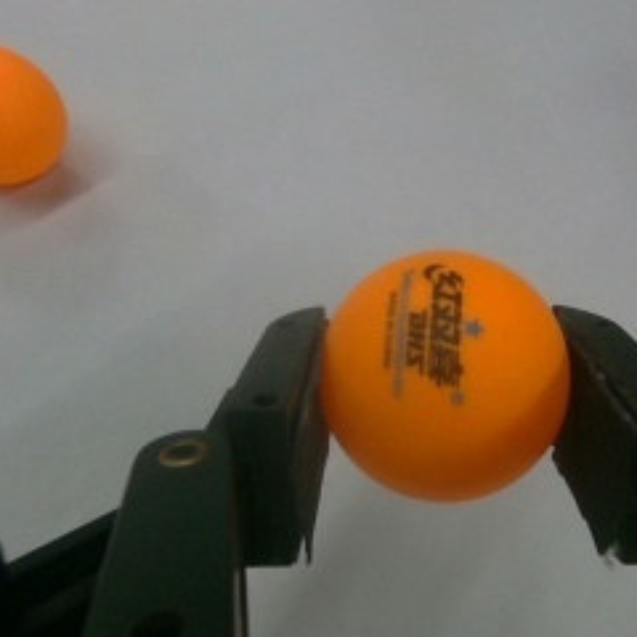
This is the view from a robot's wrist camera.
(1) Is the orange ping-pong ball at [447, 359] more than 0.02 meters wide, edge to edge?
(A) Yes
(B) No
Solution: (A) Yes
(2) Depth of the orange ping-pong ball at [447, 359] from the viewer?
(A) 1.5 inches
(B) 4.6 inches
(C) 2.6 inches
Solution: (C) 2.6 inches
